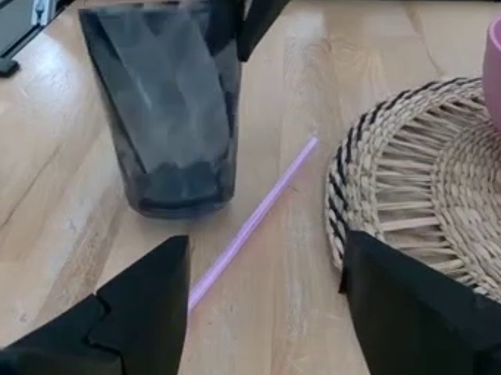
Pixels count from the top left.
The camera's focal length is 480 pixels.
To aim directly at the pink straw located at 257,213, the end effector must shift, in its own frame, down.
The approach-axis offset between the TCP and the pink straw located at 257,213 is 6.6 inches.
